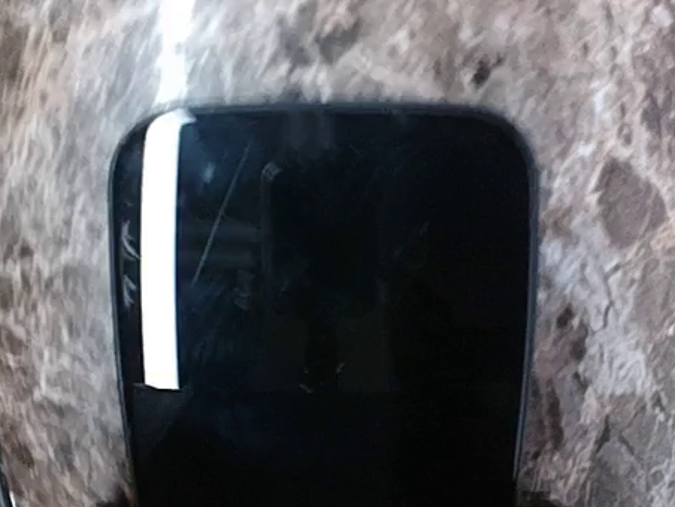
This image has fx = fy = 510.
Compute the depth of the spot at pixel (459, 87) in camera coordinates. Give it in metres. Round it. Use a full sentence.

The camera depth at the spot at pixel (459, 87) is 0.08 m.

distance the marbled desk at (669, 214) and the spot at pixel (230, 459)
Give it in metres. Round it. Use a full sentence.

The marbled desk at (669, 214) and the spot at pixel (230, 459) sit about 0.10 m from each other.

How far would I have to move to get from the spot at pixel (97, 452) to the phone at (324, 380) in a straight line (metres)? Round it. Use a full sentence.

From the spot at pixel (97, 452) to the phone at (324, 380) it is 0.05 m.

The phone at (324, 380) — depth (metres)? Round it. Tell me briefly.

The phone at (324, 380) sits 0.09 m from the camera.

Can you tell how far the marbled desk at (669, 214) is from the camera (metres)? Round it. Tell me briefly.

The marbled desk at (669, 214) sits 0.09 m from the camera.

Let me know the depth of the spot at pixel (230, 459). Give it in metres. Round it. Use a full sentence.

Relative to the camera, the spot at pixel (230, 459) sits at a depth of 0.09 m.

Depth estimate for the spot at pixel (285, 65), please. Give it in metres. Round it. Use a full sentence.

Along the camera's viewing axis, the spot at pixel (285, 65) is 0.08 m out.

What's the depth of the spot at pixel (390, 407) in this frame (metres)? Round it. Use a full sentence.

The range from the camera to the spot at pixel (390, 407) is 0.09 m.

